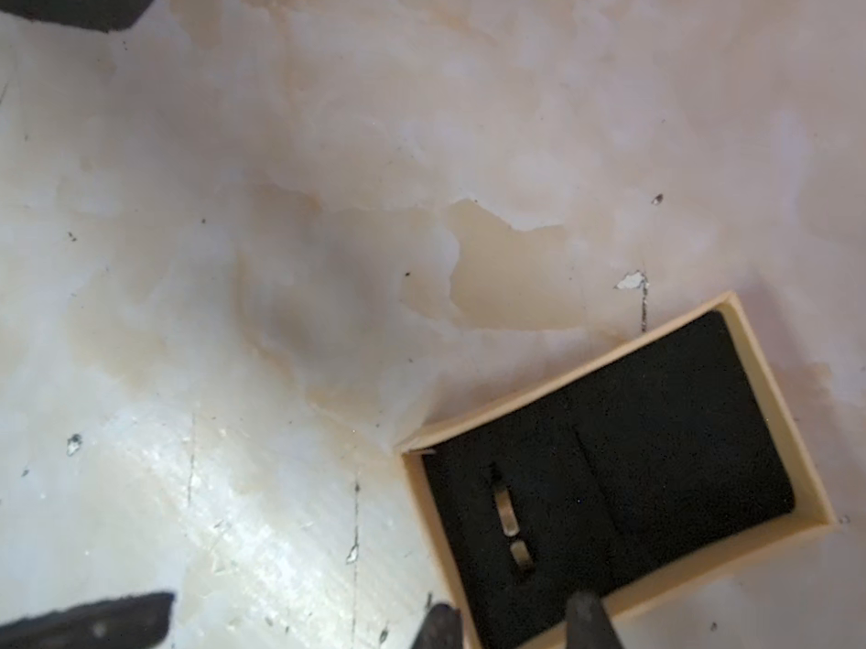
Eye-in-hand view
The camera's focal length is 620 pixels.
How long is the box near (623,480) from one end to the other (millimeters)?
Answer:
It's 79 mm long.
